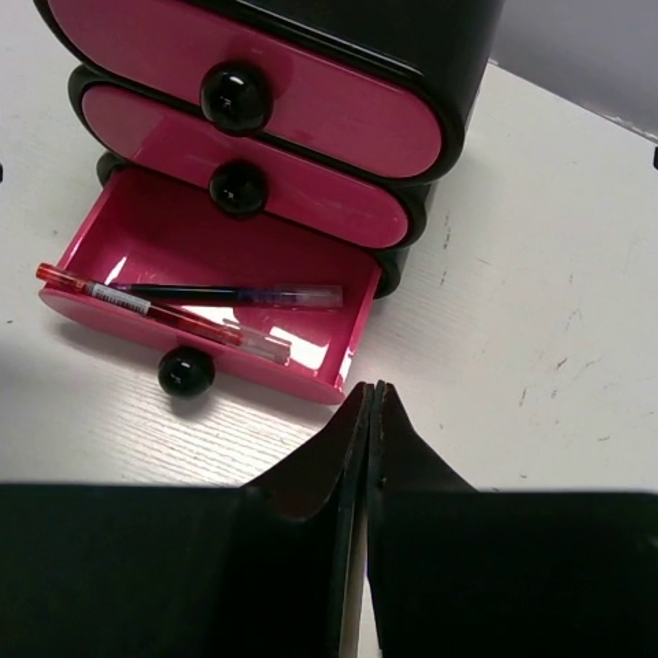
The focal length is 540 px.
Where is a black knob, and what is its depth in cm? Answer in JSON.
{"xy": [235, 95], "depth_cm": 22.0}
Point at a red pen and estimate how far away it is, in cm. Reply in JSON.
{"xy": [240, 336], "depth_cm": 32.2}
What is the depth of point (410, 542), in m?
0.032
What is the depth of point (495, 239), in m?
0.430
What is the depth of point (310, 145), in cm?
25.6
